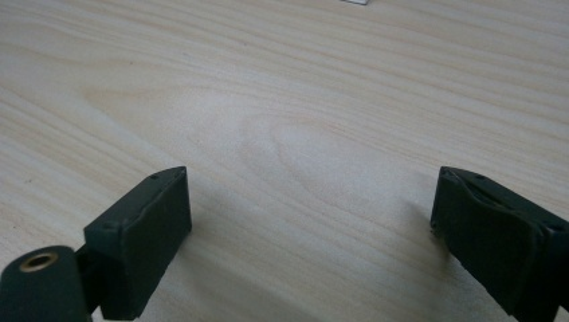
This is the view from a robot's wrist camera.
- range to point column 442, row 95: 12.9 cm
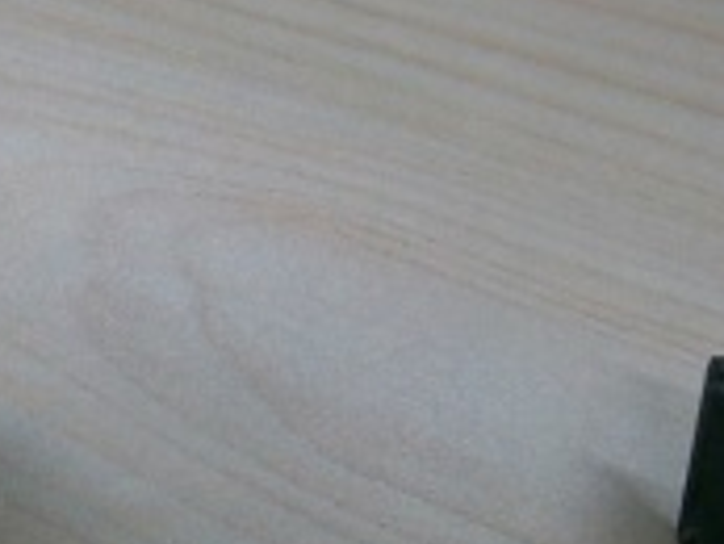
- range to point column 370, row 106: 13.5 cm
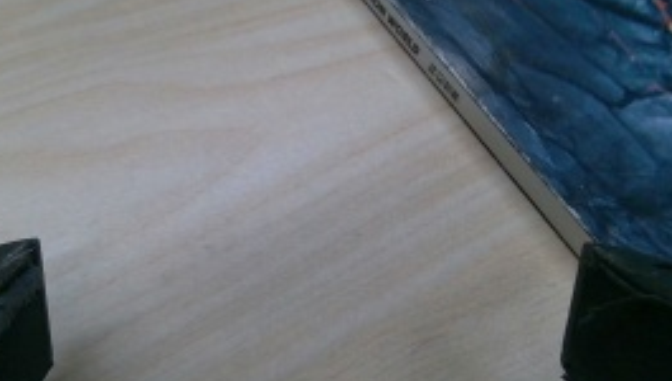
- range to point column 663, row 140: 14.9 cm
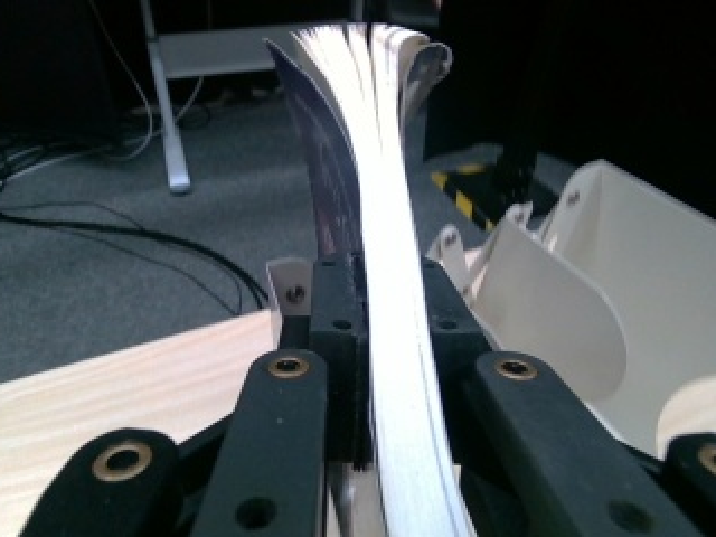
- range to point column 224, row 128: 208.5 cm
